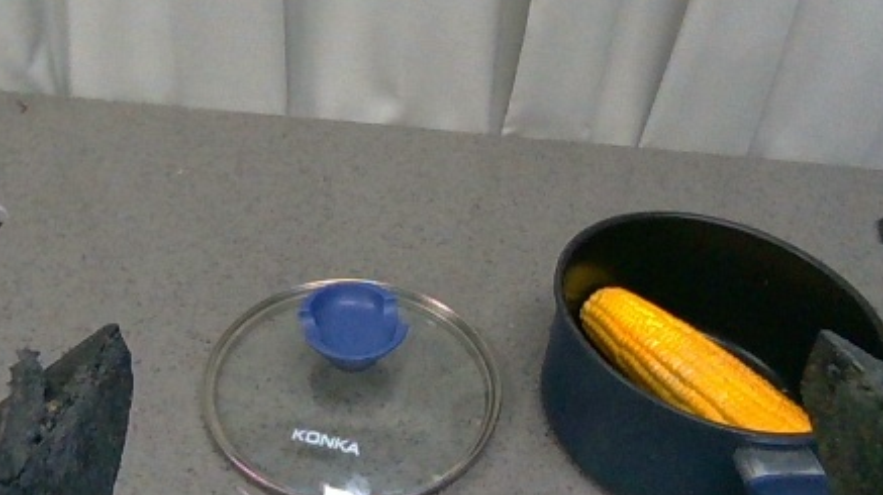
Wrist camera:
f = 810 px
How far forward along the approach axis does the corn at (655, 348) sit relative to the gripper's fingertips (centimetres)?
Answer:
Around 24.7cm
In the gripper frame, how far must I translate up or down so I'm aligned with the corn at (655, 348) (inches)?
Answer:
Down by 8.1in
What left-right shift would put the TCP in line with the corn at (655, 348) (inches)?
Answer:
Right by 5.1in
